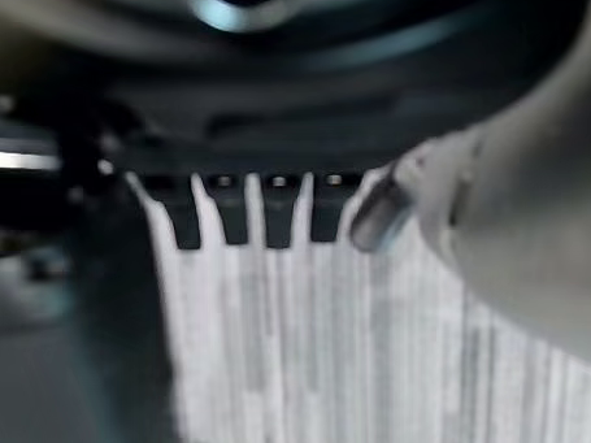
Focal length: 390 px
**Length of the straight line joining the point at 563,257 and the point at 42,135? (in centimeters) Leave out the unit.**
12.6

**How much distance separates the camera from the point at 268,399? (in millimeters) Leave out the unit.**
626

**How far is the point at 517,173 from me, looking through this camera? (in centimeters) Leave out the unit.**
12.6

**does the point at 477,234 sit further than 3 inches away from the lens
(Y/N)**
Y

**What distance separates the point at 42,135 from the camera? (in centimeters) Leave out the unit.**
6.4

